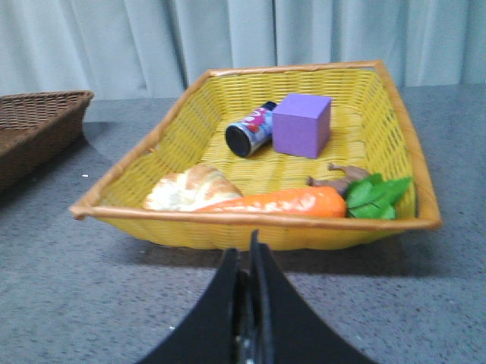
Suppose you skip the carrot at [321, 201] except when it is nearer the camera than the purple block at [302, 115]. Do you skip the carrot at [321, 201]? no
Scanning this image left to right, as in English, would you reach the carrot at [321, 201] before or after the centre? after
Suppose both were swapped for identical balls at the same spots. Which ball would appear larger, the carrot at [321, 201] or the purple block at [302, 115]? the carrot
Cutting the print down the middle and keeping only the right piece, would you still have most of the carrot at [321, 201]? yes
